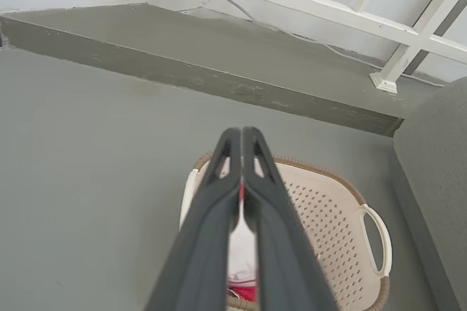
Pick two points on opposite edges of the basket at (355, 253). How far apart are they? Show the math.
Real span: about 21.4 cm
Opposite edges: (318, 167), (380, 309)
Span in pixels = sqrt((380 - 318)^2 + (309 - 167)^2) = 155 px
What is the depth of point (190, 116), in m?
0.73
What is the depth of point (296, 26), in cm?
103.9
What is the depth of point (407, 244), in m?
0.64
